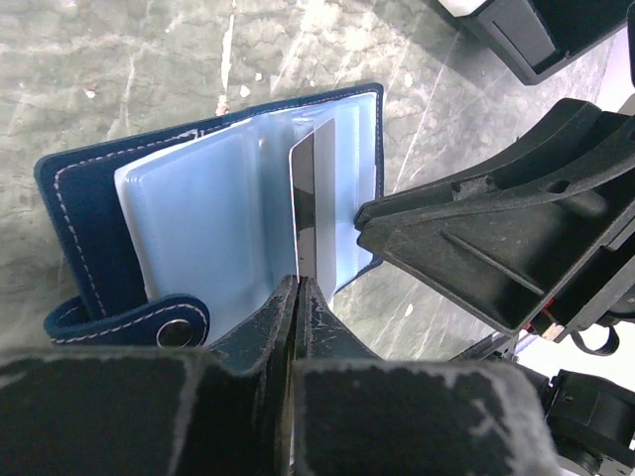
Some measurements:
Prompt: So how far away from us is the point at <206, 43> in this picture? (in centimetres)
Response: 13.2 centimetres

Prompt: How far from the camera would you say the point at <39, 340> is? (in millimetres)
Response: 118 millimetres

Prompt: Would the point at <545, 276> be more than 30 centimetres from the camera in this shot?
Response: nope

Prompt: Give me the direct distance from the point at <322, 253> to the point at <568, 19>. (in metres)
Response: 0.231 metres

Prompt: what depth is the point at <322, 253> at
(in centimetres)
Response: 18.5 centimetres

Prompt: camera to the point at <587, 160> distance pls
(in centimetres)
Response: 15.0 centimetres

